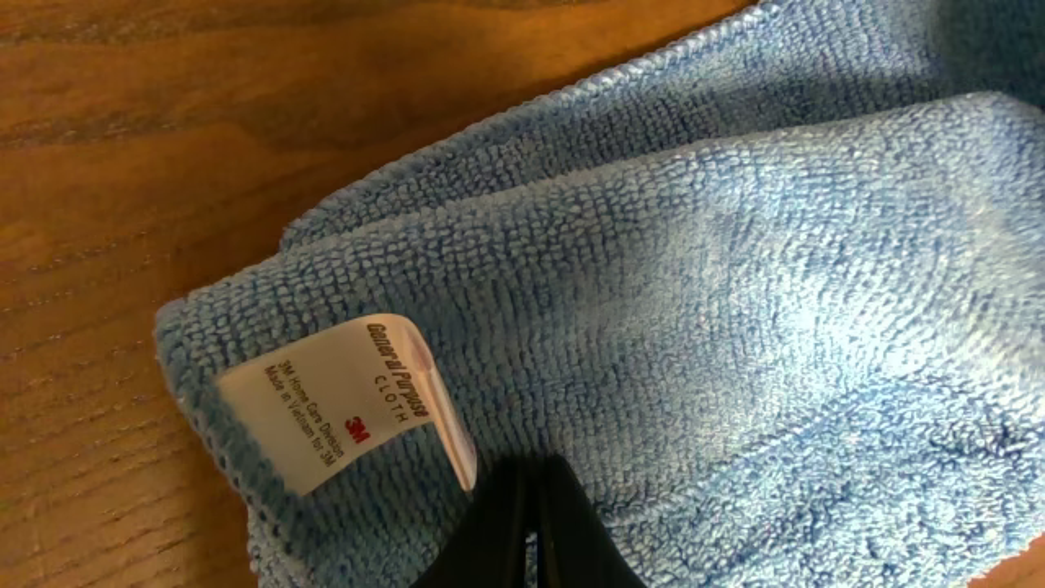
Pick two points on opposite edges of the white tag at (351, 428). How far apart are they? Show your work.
True size ≈ 2.8 cm
Edge pixels: (273, 462), (445, 389)
Size in pixels = √((445 - 273)² + (462 - 389)²) = 187 px
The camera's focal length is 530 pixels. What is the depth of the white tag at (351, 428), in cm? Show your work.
Distance = focal length · true size / size in pixels = 530 · 2.8 / 187 = 7.9 cm
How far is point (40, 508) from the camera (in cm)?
8.3
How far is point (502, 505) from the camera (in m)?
0.073
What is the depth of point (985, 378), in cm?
10.7
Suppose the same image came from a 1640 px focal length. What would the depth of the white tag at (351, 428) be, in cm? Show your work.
Distance = focal length · true size / size in pixels = 1640 · 2.8 / 187 = 24.6 cm
